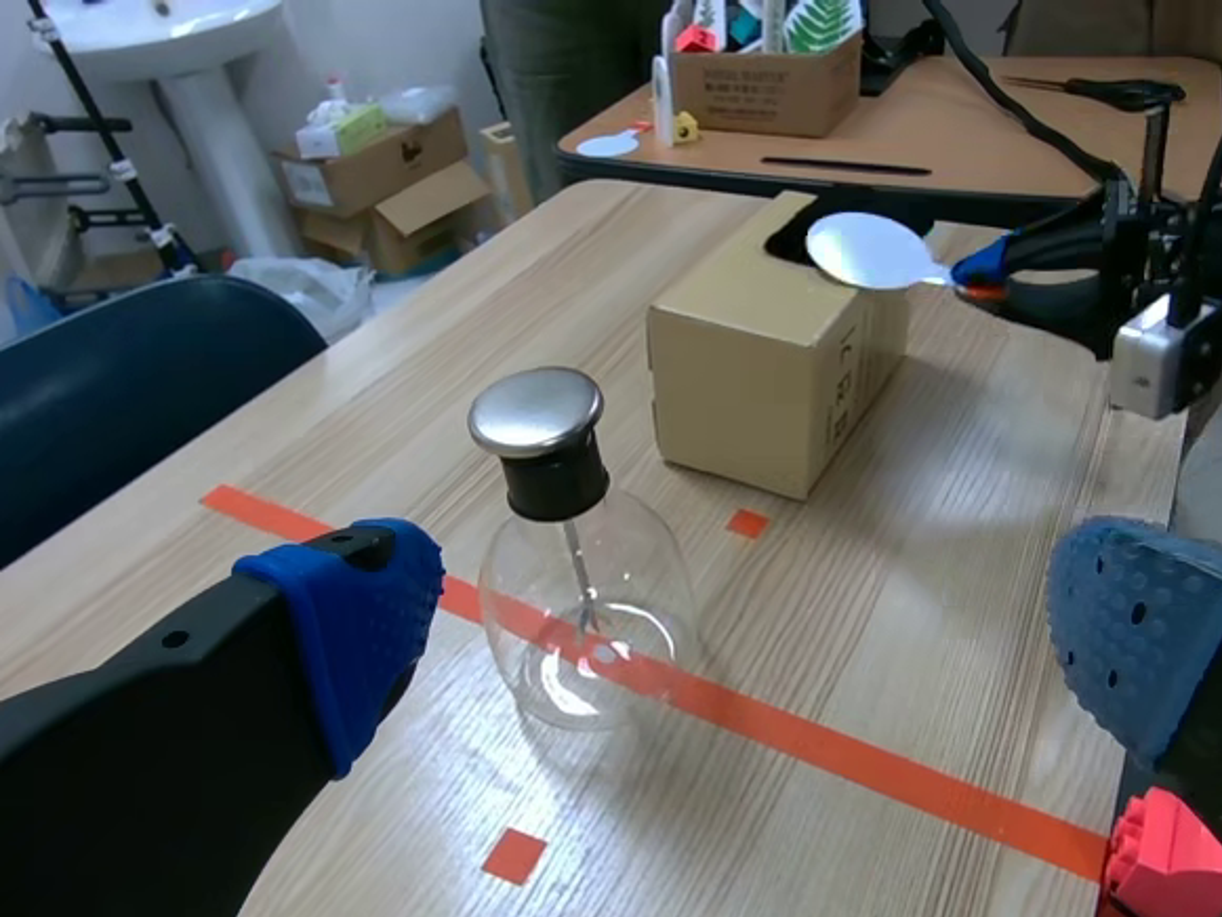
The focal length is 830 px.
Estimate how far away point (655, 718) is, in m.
0.380
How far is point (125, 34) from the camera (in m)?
1.821
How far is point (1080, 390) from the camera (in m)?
0.537
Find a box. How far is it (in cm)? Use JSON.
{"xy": [772, 356], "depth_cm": 42.2}
